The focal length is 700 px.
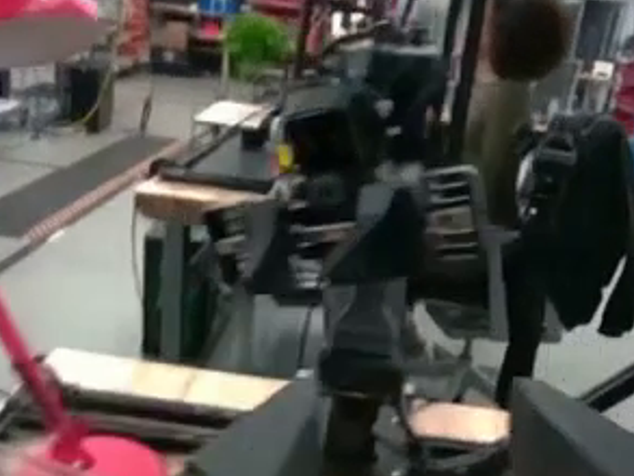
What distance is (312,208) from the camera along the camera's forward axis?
458 millimetres

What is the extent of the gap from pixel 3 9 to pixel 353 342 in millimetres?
419

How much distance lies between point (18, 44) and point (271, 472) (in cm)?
58.0

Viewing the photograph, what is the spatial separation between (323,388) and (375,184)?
0.349 meters

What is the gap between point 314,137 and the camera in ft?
1.504

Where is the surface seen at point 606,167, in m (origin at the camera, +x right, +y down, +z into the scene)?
(0.792, -0.191, 1.878)

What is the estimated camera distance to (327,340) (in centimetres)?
72.6

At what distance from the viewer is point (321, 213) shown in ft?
1.501

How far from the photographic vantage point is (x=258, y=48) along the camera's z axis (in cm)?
238.0

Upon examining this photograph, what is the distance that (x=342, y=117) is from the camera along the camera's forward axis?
0.450 metres

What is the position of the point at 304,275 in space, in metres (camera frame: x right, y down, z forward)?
(-0.008, 0.026, 0.467)

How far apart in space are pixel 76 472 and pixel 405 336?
13.85 inches

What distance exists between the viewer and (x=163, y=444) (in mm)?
766

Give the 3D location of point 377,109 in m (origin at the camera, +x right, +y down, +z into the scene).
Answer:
(0.041, -0.084, 0.469)

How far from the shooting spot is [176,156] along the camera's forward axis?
6.889ft

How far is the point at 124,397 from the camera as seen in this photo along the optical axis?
32.91 inches

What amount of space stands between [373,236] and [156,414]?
19.05 inches
